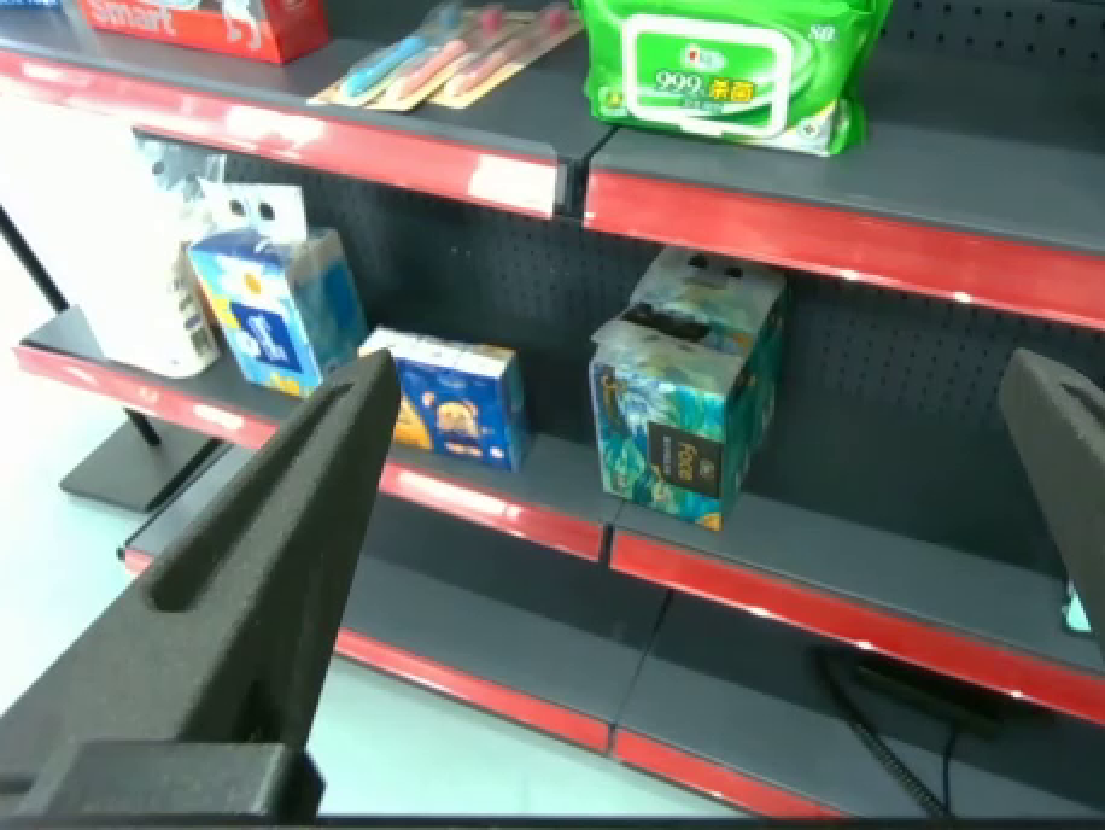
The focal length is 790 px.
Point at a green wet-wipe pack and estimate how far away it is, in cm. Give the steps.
Pixel: (729, 47)
Edges: (590, 42), (859, 67)
Size in the image = sqrt((859 - 590)^2 + (67 - 42)^2) = 270 px
Physical size: about 17.8 cm
Distance from the camera = focal length * physical size / size in the image = 790 * 17.8 / 270 = 52.1 cm
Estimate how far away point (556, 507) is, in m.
0.807
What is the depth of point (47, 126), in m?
0.762
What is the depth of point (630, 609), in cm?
110.6
